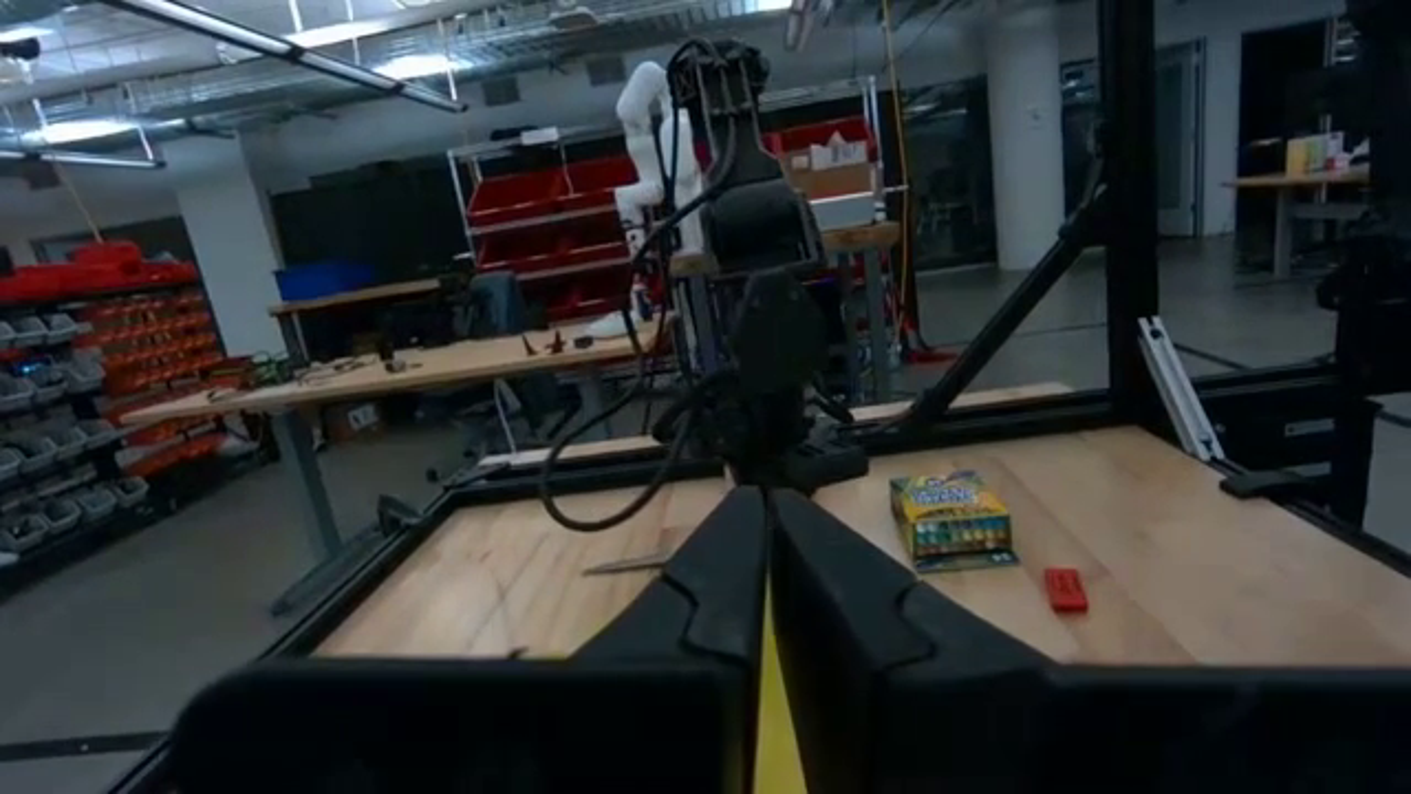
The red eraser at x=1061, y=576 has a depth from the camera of 47.1 cm.
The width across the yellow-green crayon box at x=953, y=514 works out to 7.7 cm.
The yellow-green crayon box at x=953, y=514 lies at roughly 52.7 cm from the camera.
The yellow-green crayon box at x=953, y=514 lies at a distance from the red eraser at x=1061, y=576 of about 8.4 cm.
